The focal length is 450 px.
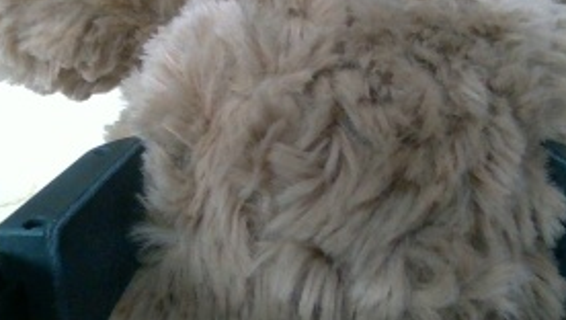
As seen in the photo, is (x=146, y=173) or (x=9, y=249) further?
(x=146, y=173)

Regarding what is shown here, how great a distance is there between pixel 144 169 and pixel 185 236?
16 millimetres

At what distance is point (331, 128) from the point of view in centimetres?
7.7

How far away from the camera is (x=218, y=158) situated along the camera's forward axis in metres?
0.080

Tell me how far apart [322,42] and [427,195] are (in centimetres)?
3.3

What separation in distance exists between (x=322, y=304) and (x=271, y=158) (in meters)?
0.026

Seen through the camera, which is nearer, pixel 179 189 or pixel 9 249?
pixel 9 249

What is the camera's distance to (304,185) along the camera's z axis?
76mm

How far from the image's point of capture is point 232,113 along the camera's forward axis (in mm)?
81

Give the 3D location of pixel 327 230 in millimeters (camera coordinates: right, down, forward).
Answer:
(7, 12, 75)

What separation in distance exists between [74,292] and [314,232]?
38 millimetres

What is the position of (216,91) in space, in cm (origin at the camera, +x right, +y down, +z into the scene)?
(-1.2, -1.3, 8.3)

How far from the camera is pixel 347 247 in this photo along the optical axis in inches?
2.94

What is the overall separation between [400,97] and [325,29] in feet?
0.063

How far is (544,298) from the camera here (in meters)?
0.078

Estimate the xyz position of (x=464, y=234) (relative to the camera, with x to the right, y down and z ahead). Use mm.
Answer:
(31, 13, 77)

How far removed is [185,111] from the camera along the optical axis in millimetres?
84

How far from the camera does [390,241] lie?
75 millimetres

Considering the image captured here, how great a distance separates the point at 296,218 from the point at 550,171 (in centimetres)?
4.7

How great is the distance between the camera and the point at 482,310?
0.076 meters
